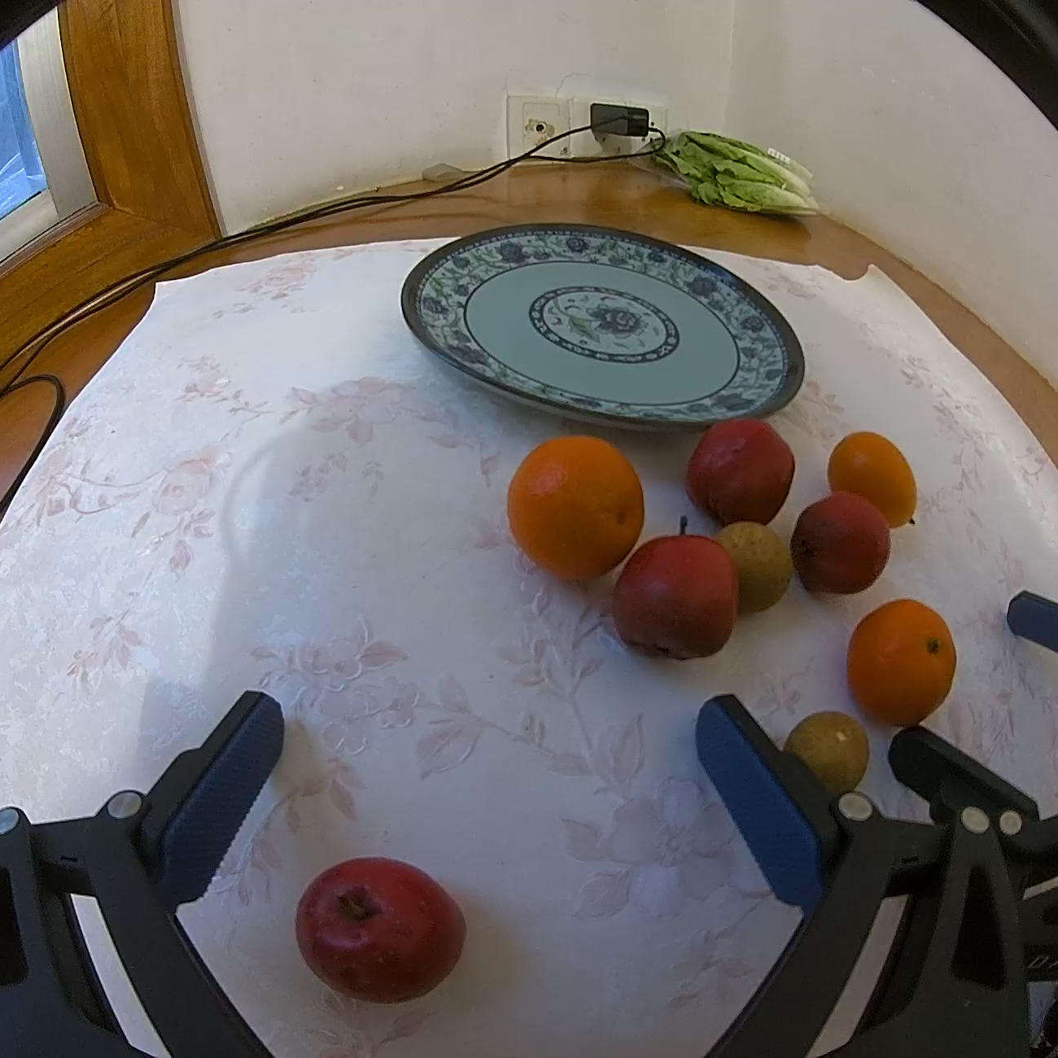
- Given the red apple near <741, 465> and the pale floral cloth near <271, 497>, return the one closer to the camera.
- The red apple.
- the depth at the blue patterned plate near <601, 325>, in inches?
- Approximately 8 inches.
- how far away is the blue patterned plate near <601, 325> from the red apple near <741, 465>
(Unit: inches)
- Approximately 4 inches.
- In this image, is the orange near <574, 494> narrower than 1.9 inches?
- Yes.
